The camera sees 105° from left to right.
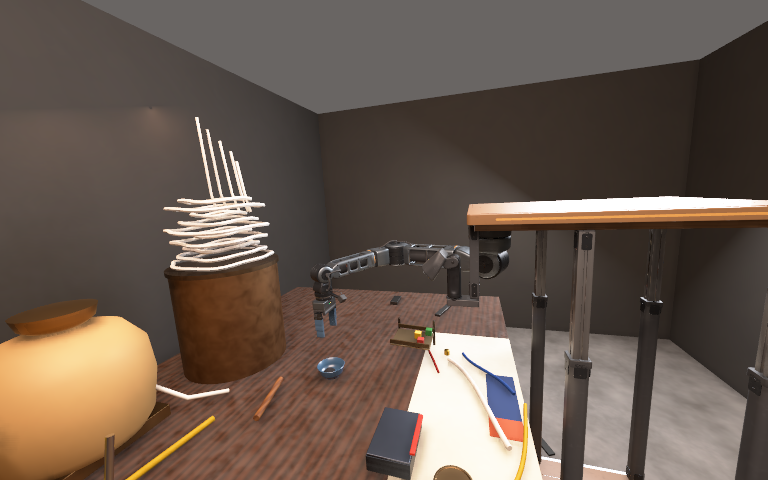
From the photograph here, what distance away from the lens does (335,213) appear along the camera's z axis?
3485 mm

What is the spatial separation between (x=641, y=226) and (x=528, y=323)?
2.64 meters

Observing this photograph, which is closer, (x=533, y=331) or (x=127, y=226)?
(x=533, y=331)

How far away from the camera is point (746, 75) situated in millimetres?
1949

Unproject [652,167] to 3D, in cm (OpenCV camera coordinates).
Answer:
(232.7, -62.8, 255.0)

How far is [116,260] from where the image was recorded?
145.2 cm

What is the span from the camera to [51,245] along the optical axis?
1228 millimetres

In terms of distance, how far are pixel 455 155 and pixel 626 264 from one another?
74.27 inches

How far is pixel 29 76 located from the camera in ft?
3.83

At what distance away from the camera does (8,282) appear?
3.656 feet

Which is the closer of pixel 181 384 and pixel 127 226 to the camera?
pixel 181 384

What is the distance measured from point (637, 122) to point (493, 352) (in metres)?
2.57

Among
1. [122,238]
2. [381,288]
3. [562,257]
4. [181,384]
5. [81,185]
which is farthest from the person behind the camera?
[381,288]

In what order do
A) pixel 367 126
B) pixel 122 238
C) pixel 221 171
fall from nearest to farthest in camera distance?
pixel 122 238 → pixel 221 171 → pixel 367 126

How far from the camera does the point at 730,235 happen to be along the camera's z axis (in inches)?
81.66

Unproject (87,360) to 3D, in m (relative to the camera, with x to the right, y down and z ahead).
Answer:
(-0.795, 0.323, 0.789)

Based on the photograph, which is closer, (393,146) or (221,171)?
(221,171)

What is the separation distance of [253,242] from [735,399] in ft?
10.42

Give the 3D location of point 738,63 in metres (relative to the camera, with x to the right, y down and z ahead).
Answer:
(2.419, -1.204, 2.007)

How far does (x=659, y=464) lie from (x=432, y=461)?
160.6 centimetres

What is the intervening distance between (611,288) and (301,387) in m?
2.98

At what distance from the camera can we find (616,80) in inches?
99.31

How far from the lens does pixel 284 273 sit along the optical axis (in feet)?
9.00
